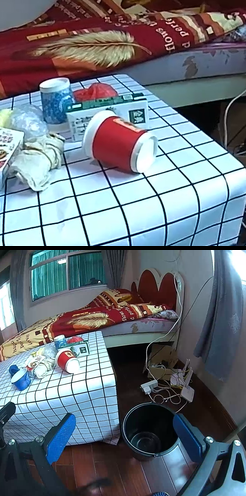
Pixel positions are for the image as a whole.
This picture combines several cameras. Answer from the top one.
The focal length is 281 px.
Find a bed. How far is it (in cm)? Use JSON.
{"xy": [63, 53], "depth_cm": 75.1}
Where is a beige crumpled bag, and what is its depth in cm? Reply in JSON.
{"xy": [37, 162], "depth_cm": 36.2}
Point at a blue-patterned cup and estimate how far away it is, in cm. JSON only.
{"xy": [55, 99], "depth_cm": 46.4}
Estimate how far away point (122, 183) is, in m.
0.35
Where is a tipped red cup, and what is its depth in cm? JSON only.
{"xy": [117, 148], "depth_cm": 34.6}
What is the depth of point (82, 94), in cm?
50.6
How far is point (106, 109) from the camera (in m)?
0.43
